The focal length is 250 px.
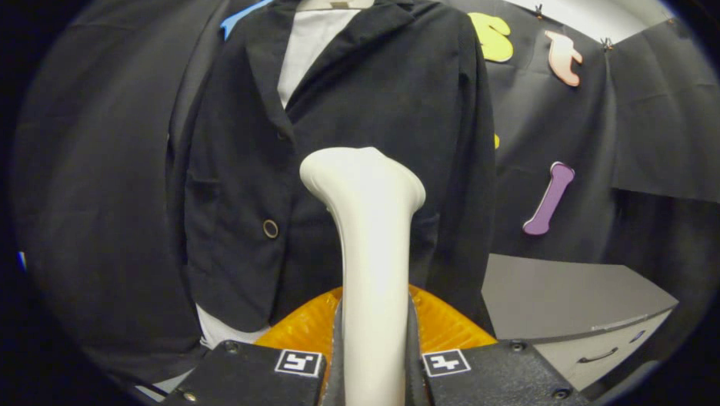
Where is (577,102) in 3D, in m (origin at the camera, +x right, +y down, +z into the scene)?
(0.762, -0.394, 0.538)

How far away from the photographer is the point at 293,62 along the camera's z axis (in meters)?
0.273

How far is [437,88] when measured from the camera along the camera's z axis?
0.819 ft

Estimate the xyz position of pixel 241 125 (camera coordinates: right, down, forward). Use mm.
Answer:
(-151, -107, 271)

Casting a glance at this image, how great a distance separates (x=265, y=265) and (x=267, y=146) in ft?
0.525

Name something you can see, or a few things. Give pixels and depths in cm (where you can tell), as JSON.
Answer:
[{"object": "grey cabinet", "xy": [573, 300]}, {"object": "cream garment steamer", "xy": [368, 246], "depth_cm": 12.1}, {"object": "black jacket", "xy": [372, 139], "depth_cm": 26.1}, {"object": "white shirt", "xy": [311, 49], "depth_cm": 26.6}]

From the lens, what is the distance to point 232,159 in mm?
276

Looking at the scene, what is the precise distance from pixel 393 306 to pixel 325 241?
0.174 metres

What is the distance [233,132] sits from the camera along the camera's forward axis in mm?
274

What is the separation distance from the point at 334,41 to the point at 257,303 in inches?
15.63

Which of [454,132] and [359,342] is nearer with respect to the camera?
[359,342]

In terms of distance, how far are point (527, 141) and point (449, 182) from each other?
58.3cm

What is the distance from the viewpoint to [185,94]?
2.214 feet

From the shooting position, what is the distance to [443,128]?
25.2cm

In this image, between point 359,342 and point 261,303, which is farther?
point 261,303

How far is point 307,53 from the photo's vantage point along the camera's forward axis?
268 millimetres

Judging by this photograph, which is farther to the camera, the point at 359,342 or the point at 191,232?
the point at 191,232

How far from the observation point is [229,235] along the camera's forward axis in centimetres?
28.2
